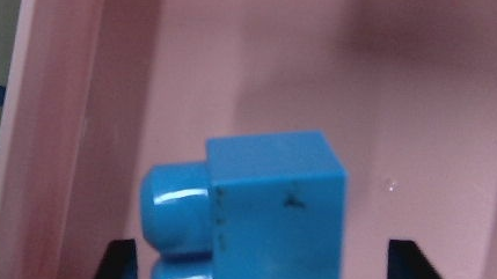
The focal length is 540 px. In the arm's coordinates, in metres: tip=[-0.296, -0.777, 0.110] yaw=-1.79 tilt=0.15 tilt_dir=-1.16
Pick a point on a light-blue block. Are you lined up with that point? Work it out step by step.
Light-blue block: at (242, 225)
Where the gripper would land: (266, 253)
Gap right in the image ≈ -0.007 m
Gap up in the image ≈ 0.010 m
Image right, in the arm's axes = (cos(yaw), sin(yaw)) = (cos(-1.79), sin(-1.79)) = (-0.217, -0.976)
Image up, in the arm's axes = (-sin(yaw), cos(yaw)) = (0.976, -0.217)
Move = gap right × image right + gap up × image up = -0.007 × (-0.217, -0.976) + 0.010 × (0.976, -0.217) = (0.011, 0.005) m
Target = tip + move = (-0.296, -0.777) + (0.011, 0.005) = (-0.285, -0.772) m
Length of the move = √(0.011² + 0.005²) = 0.012 m
Lined up (within 0.02 m)? 0.012 < 0.02, so yes
